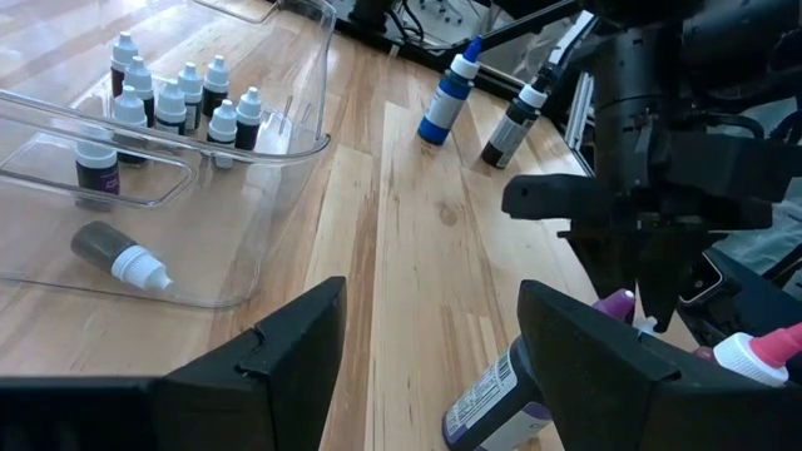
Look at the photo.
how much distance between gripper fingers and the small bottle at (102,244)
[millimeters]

175 millimeters

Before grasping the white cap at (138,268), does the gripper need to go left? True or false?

true

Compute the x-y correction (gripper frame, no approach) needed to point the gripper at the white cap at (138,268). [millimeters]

left by 137 millimeters; down by 27 millimeters

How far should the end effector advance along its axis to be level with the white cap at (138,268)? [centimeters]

7.6 centimeters

